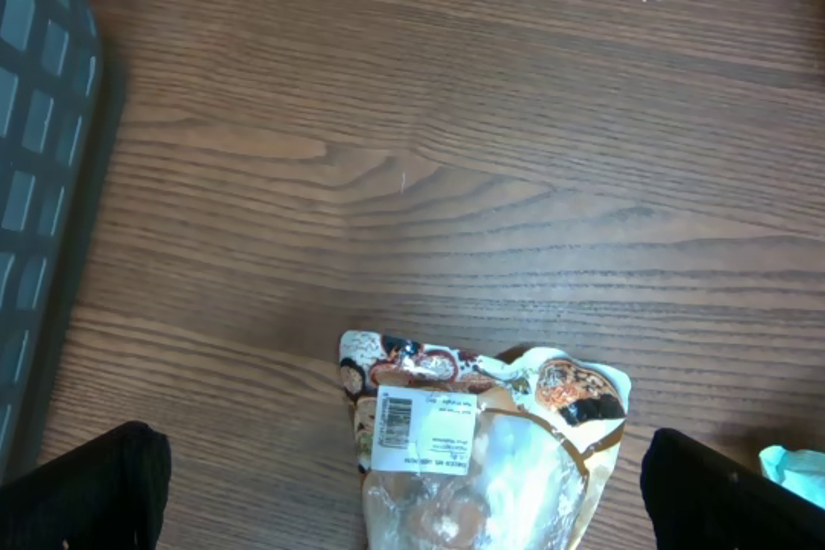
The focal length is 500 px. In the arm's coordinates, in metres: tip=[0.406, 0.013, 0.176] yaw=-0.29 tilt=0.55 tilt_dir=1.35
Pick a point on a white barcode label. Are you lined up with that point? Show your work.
White barcode label: pixel (425, 419)
Going straight down, the gripper lands at: (409, 371)
Offset right in the picture ≈ 0.008 m
Offset up in the picture ≈ -0.022 m
Picture right, in the arm's axes = (cos(yaw), sin(yaw)) = (cos(-0.29), sin(-0.29)) = (0.958, -0.286)
Picture up, in the arm's axes = (-sin(yaw), cos(yaw)) = (0.286, 0.958)
Move = offset right × picture right + offset up × picture up = 0.008 × (0.958, -0.286) + (-0.022) × (0.286, 0.958) = (0.001, -0.023) m
New position = tip + move = (0.406, 0.013) + (0.001, -0.023) = (0.407, -0.010) m
Distance to move = √(0.001² + (-0.023)²) = 0.023 m
Lined up (within 0.02 m)? 0.023 ≥ 0.02, so no
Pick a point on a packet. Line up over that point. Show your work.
Packet: pixel (486, 434)
Going straight down, the gripper lands at: (409, 371)
Offset right in the picture ≈ 0.038 m
Offset up in the picture ≈ -0.029 m
Picture right, in the arm's axes = (cos(yaw), sin(yaw)) = (cos(-0.29), sin(-0.29)) = (0.958, -0.286)
Picture up, in the arm's axes = (-sin(yaw), cos(yaw)) = (0.286, 0.958)
Move = offset right × picture right + offset up × picture up = 0.038 × (0.958, -0.286) + (-0.029) × (0.286, 0.958) = (0.028, -0.039) m
New position = tip + move = (0.406, 0.013) + (0.028, -0.039) = (0.434, -0.026) m
Distance to move = √(0.028² + (-0.039)²) = 0.048 m
Lined up to begin with (within 0.02 m)? 0.048 ≥ 0.02, so no
